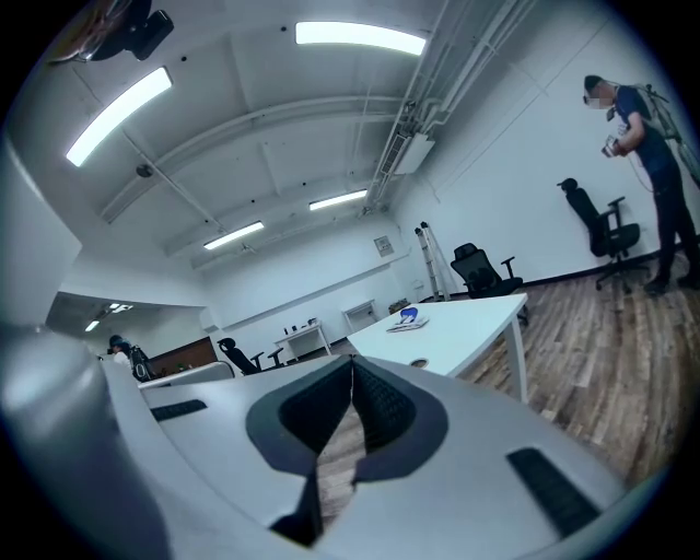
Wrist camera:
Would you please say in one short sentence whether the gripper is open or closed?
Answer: The gripper looks closed, with its fingertips meeting.
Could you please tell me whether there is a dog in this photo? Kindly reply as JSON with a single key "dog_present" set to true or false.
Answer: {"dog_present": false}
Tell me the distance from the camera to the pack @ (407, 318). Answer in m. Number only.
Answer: 0.82
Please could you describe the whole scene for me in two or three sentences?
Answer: This is a fisheye view of a white-walled room with a wood-look floor, long ceiling lights, white tables and black office chairs. A person in dark clothes and a cap stands on the right wearing something on their back and holding a device, and another person is partly visible in the background on the left. A nearby white table has a blue and white item on it, and a ladder leans against the wall behind.
